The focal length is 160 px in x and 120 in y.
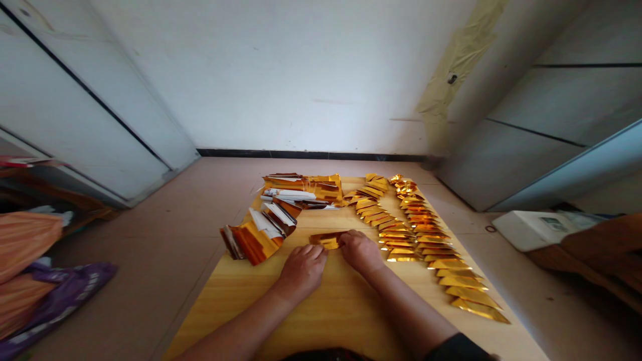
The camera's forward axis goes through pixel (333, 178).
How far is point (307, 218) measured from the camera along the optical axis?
0.474 meters

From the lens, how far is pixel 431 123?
1.461 m

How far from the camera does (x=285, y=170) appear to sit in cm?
163.0

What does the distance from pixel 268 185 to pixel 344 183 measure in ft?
0.922

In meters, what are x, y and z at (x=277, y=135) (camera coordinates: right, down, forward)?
(-0.532, -0.540, 1.492)

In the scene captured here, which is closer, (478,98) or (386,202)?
(386,202)

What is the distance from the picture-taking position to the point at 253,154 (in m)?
1.628

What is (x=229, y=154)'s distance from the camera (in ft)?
5.384

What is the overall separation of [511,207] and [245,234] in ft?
5.779

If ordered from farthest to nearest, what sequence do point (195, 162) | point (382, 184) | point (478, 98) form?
point (195, 162), point (478, 98), point (382, 184)

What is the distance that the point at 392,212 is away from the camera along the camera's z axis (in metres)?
0.501

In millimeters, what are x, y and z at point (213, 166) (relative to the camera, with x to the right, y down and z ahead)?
(-1200, -156, 1585)

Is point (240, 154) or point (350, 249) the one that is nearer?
point (350, 249)

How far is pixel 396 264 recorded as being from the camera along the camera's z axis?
0.366 meters

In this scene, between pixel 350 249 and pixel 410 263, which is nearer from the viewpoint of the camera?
pixel 350 249

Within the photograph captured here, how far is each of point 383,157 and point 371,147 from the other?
1.457 feet

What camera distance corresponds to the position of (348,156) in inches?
72.34

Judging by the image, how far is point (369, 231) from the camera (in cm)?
43.4

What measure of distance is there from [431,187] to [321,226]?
1.413 m

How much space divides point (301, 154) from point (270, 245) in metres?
1.466

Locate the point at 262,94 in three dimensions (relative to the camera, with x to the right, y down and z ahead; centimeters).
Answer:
(-59.1, -92.7, 131.8)

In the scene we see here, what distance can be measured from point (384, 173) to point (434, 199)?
522 mm

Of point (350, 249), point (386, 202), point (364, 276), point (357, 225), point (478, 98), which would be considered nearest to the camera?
point (364, 276)
